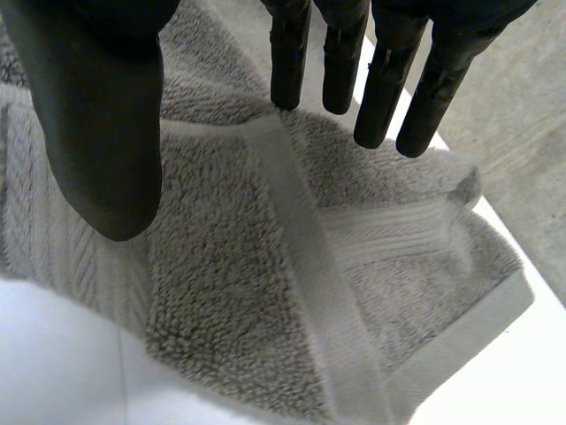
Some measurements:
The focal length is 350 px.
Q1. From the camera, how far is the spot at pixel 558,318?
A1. 0.396 meters

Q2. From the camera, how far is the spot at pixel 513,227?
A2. 0.503 meters

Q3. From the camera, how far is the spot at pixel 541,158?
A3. 0.486 meters

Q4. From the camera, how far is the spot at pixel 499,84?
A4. 0.537 meters

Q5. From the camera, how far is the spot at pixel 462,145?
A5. 0.571 meters

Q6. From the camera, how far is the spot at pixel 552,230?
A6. 0.469 meters

